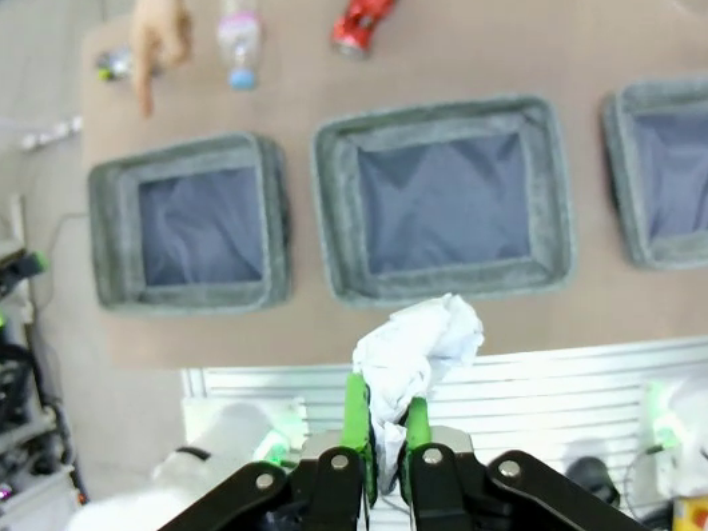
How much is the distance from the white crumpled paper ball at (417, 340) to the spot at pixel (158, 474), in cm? ~62.0 cm
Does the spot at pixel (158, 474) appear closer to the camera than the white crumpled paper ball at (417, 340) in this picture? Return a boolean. False
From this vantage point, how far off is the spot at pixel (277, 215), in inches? ~24.2 in
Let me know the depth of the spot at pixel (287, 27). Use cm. ~63.4 cm
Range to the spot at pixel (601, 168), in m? ~0.557 m
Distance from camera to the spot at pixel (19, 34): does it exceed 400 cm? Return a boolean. False
